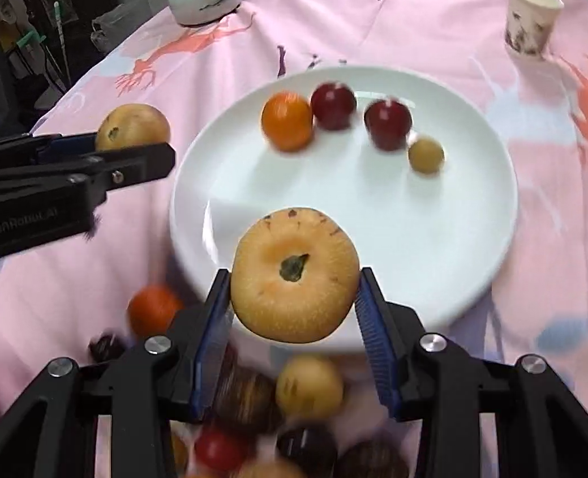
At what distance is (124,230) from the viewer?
0.293m

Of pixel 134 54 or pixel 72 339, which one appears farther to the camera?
pixel 134 54

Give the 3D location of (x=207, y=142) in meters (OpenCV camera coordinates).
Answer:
(-0.075, -0.082, 0.286)

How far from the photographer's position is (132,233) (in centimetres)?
28.9

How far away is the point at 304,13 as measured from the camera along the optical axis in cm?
44.0

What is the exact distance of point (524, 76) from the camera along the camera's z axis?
0.289 metres

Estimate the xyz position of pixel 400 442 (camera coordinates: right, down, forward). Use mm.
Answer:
(61, 121, 172)

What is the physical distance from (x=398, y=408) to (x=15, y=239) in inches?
4.60

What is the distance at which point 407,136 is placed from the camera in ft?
0.841

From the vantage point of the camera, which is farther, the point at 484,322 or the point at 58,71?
the point at 58,71

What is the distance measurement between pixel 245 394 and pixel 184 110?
0.314 metres

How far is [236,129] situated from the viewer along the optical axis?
0.299 metres

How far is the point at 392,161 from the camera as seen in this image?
265 millimetres

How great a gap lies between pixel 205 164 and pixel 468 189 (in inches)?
8.33

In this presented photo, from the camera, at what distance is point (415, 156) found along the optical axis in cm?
24.4

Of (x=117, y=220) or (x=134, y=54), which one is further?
(x=134, y=54)

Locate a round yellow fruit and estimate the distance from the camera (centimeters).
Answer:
(296,302), 10.6 centimeters

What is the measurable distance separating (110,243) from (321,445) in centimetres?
24.3
